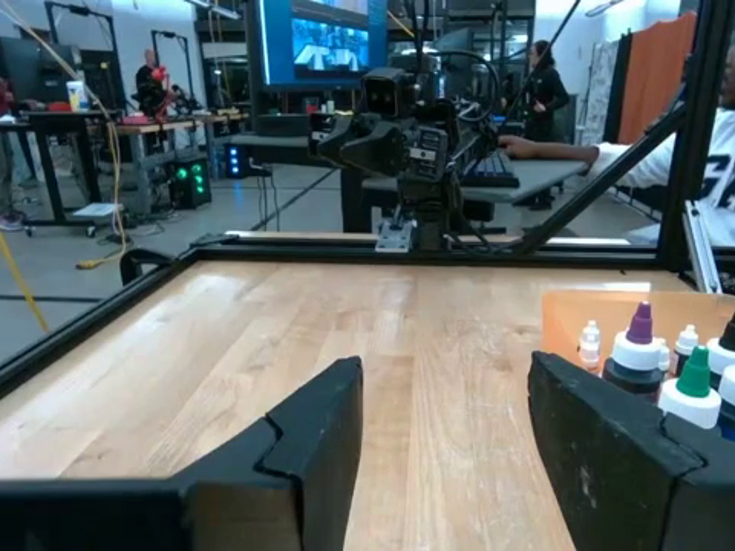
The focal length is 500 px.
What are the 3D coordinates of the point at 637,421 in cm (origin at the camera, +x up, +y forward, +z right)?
(-2.1, 6.9, 3.9)

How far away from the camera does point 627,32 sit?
14.712 ft

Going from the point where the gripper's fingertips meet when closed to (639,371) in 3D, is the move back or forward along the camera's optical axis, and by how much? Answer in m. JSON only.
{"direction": "forward", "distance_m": 0.228}

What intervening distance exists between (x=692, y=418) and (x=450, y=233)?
52.0 centimetres

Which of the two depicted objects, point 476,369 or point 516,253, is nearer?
point 476,369

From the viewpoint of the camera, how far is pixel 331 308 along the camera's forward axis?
59.6 centimetres

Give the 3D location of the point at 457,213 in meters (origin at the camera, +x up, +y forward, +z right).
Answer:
(0.094, 0.751, 0.137)

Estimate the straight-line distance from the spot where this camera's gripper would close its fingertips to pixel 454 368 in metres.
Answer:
0.36

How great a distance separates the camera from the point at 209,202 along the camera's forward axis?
4.64 meters

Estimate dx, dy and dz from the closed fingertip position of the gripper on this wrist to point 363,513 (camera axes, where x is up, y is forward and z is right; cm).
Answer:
(-12.7, 19.6, -1.9)

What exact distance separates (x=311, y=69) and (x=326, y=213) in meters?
2.21

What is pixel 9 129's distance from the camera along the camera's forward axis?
3571 millimetres

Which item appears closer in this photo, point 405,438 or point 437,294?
point 405,438

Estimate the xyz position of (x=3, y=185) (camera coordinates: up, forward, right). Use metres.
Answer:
(0.666, 3.820, -2.700)

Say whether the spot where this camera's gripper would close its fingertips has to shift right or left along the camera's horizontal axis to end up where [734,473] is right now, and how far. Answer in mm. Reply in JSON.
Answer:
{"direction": "right", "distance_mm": 26}

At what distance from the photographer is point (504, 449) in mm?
350

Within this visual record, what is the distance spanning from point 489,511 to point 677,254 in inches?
22.43

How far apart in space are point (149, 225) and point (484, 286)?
382.9 centimetres

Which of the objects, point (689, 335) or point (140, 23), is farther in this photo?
point (140, 23)

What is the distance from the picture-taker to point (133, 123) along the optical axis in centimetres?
383.9

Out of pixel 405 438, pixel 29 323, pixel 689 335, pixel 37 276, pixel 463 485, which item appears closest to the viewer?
pixel 463 485

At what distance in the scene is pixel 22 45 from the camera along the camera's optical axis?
3668mm

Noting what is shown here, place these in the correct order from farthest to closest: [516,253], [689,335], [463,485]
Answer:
[516,253]
[689,335]
[463,485]

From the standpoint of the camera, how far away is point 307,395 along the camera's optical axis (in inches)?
3.30

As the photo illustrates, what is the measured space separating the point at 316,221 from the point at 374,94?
9.122ft

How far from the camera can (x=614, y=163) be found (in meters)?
0.68

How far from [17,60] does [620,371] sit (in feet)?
14.87
